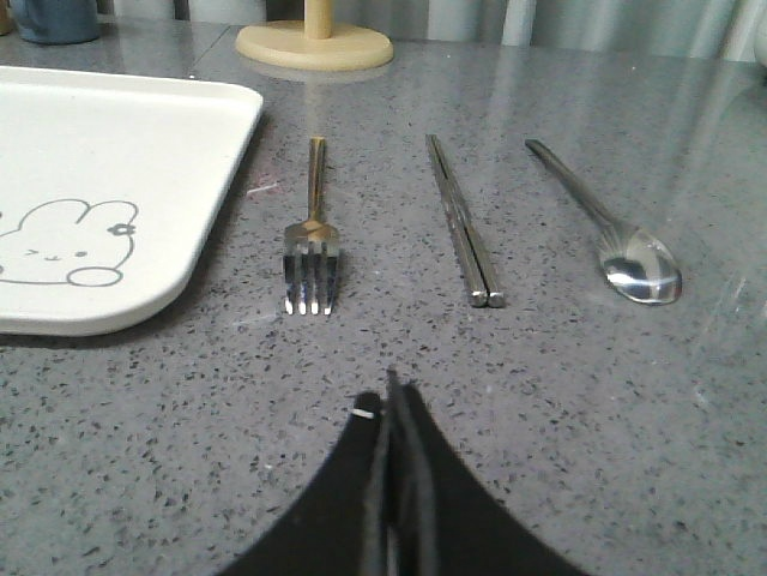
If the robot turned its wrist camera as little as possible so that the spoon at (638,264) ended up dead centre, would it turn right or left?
right
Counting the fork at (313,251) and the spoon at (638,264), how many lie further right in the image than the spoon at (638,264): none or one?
none
